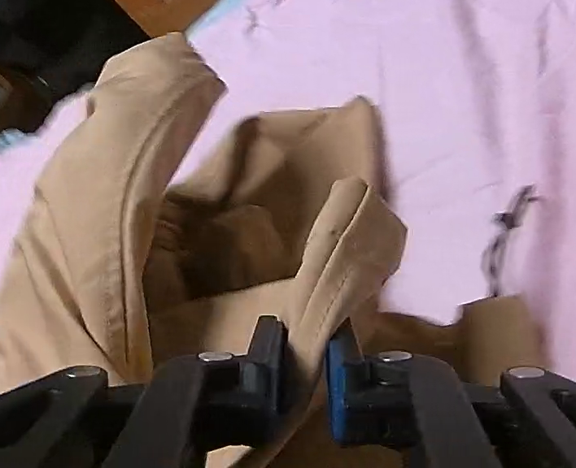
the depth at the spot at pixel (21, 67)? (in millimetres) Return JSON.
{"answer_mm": 1031}
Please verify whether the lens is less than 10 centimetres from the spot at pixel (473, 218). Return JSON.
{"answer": false}
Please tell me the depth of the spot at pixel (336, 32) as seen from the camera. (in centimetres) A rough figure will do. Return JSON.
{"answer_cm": 45}
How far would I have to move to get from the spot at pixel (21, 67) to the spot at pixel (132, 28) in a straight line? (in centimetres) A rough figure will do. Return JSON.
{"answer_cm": 23}
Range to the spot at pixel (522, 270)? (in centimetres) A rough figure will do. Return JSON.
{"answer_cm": 24}
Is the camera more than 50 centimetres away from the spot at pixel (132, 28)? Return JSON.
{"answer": true}
